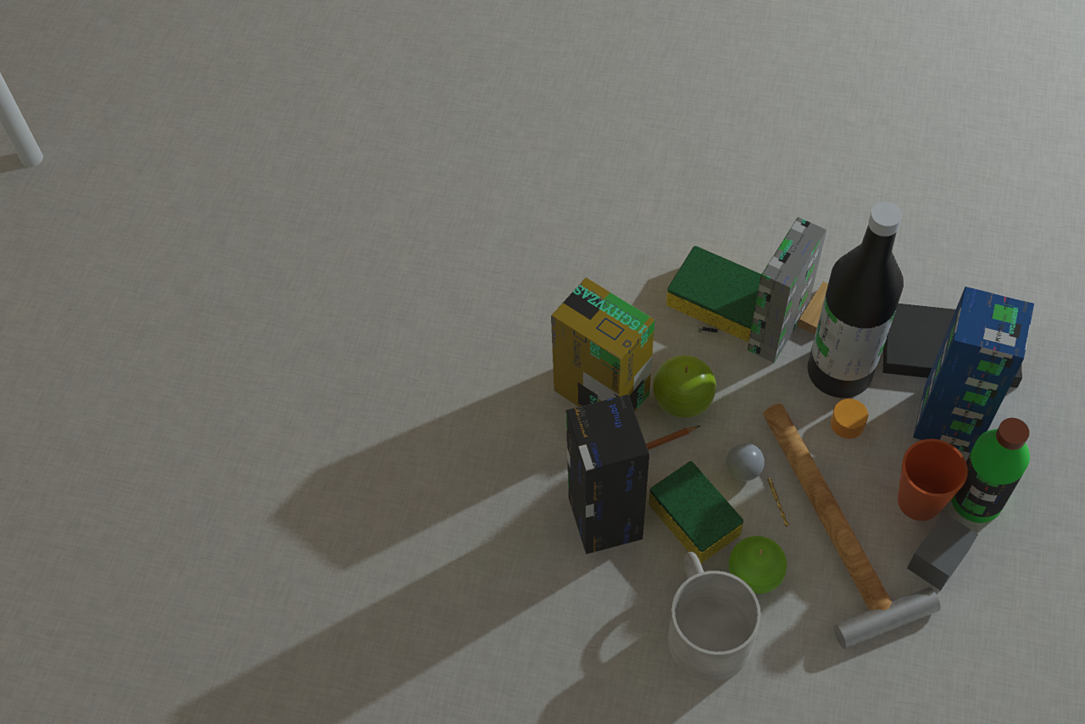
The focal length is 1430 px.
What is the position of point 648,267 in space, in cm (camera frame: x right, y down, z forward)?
(13.0, -11.5, 174.1)

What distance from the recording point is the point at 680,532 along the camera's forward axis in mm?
1535

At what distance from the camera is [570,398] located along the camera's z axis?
5.384ft

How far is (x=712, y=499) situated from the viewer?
153.6 centimetres

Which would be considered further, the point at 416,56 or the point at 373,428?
the point at 416,56

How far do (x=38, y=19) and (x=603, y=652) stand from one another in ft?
3.924

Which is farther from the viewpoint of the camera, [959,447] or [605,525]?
[959,447]

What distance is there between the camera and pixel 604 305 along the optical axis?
1.521 meters

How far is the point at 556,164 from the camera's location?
71.93 inches

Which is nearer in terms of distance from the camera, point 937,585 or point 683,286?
point 937,585

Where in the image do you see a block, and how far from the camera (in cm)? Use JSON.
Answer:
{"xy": [942, 551], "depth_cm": 149.6}

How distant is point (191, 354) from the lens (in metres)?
1.695

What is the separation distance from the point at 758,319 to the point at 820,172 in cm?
29.5

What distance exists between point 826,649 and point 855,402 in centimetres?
28.8

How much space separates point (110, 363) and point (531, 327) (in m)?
0.500

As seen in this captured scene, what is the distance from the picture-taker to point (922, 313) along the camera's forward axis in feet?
5.478

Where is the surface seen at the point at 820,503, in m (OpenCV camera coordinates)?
(0.302, 0.153, 1.548)

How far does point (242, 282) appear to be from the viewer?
1.746 m

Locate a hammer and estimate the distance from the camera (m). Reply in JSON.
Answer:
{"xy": [848, 546], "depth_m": 1.520}
